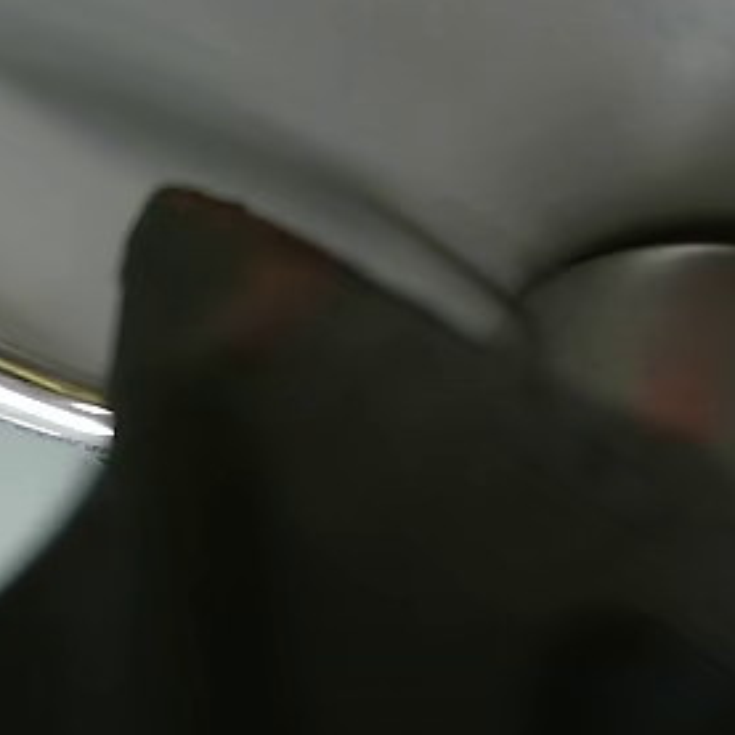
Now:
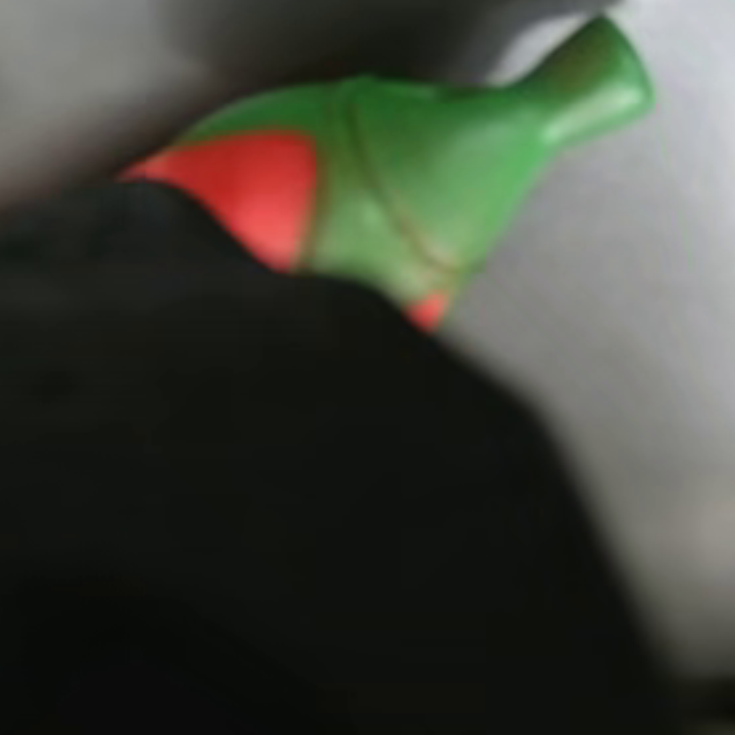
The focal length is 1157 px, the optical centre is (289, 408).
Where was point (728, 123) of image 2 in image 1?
out of view
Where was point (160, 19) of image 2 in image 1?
out of view
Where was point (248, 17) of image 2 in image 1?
out of view
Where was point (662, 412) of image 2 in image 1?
out of view
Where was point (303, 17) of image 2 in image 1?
out of view
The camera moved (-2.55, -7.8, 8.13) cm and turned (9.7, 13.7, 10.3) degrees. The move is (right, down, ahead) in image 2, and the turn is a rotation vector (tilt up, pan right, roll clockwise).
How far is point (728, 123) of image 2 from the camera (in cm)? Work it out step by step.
Match in image 1: out of view, so can't triangulate
Depth by eye ≈ 13.1 cm
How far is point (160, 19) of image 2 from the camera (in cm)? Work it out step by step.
Match in image 1: out of view, so can't triangulate
Depth by eye ≈ 12.9 cm
